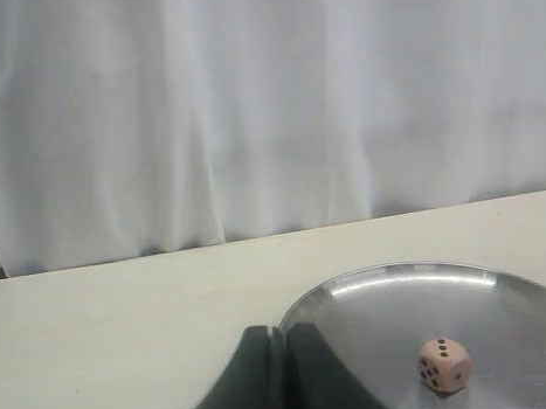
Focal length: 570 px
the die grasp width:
3.5 centimetres
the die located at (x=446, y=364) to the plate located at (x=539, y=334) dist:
11.1 centimetres
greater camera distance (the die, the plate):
the plate
